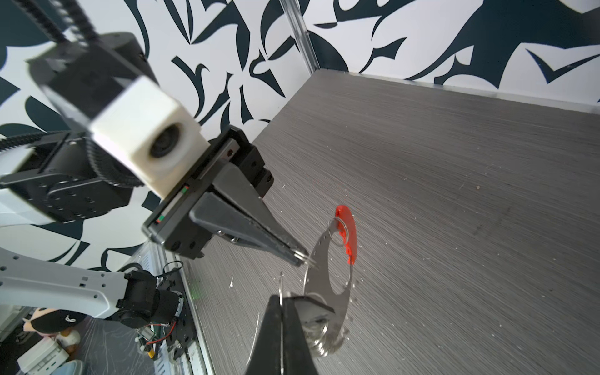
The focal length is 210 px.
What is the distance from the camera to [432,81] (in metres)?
0.495

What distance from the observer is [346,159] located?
0.485 meters

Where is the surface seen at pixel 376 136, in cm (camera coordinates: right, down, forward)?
(20.3, -11.4, 47.7)

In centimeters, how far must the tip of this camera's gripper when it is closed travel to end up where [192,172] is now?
11.2

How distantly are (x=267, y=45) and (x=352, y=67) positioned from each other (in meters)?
0.280

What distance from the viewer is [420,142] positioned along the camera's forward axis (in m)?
0.417

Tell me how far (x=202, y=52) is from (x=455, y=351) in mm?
772

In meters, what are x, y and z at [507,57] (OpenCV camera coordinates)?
(0.390, -0.218, 0.370)

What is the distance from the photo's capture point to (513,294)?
10.20 inches

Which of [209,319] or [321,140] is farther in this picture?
[321,140]

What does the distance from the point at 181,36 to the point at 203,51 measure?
0.191 feet

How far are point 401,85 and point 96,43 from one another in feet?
1.934

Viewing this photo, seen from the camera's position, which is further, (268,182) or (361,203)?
(361,203)

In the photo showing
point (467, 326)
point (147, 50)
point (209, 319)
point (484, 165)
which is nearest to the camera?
point (467, 326)

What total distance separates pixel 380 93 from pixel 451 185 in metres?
0.291

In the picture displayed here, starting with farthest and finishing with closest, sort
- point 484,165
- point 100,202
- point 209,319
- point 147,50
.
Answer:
point 147,50 > point 209,319 > point 484,165 > point 100,202

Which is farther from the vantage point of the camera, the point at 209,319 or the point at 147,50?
the point at 147,50

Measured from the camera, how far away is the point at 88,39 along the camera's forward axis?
8.7 centimetres

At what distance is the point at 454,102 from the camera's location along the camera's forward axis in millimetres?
424

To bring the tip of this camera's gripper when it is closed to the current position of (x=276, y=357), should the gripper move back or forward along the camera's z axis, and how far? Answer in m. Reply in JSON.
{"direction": "back", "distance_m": 0.032}

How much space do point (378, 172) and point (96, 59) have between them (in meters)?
0.435

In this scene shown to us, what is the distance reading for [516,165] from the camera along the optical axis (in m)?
0.322

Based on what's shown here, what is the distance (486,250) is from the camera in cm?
29.0

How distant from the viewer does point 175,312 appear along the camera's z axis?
477 mm

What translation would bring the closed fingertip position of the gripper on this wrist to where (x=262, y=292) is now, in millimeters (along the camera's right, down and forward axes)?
(-49, 144, 330)

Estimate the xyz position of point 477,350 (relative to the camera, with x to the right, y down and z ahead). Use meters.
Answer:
(0.229, 0.181, 0.251)

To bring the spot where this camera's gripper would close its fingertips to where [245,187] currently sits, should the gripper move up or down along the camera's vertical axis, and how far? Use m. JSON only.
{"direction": "up", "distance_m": 0.052}
